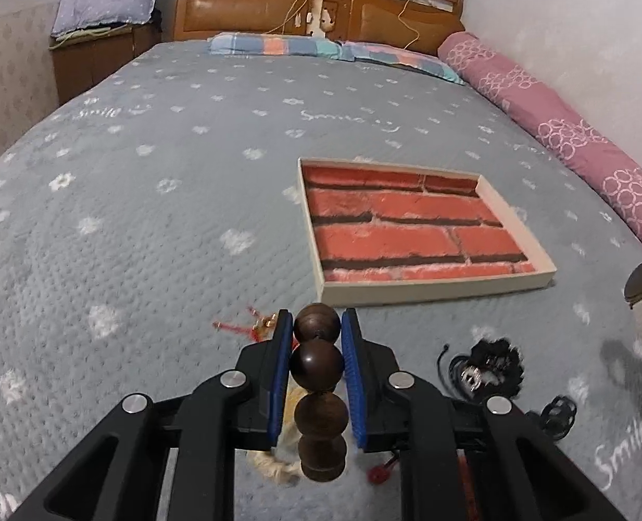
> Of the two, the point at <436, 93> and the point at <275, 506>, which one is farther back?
point at <436, 93>
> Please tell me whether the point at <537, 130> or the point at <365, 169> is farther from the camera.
point at <537, 130>
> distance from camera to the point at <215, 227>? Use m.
0.374
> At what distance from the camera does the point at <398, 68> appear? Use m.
1.336
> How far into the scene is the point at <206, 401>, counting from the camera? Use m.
0.068
